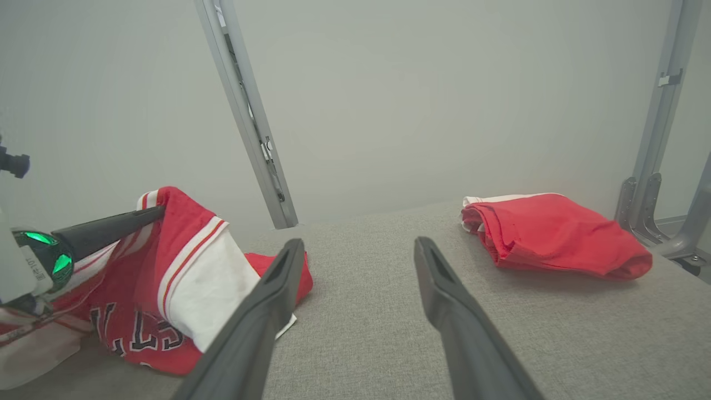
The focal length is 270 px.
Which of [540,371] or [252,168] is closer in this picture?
[540,371]

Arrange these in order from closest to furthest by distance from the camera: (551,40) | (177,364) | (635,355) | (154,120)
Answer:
(635,355) → (177,364) → (551,40) → (154,120)

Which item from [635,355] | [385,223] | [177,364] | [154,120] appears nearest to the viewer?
[635,355]

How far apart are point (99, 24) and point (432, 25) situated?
2.417 ft

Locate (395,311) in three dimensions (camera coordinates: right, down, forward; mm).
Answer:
(39, 85, 261)

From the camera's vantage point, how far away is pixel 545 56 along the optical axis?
23.74 inches

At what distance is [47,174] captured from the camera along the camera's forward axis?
0.73 m

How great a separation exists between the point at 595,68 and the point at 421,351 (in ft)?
2.57

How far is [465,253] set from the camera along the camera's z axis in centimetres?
32.8

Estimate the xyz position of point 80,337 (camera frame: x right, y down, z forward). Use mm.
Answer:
(-304, 128, 292)

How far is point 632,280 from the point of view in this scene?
25.1 centimetres

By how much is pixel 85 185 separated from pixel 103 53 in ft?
1.19

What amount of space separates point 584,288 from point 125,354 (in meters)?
0.43

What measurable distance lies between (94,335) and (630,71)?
109.9 cm

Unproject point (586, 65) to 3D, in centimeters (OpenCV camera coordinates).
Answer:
(53.1, -35.9, 60.8)

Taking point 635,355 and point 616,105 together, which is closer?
point 635,355

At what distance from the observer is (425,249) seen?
0.311ft

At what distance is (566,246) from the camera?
243mm

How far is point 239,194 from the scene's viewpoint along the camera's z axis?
75.9 centimetres

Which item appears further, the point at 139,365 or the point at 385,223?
the point at 385,223

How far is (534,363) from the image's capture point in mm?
198

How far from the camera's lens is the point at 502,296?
25.7 centimetres

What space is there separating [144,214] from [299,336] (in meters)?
0.17
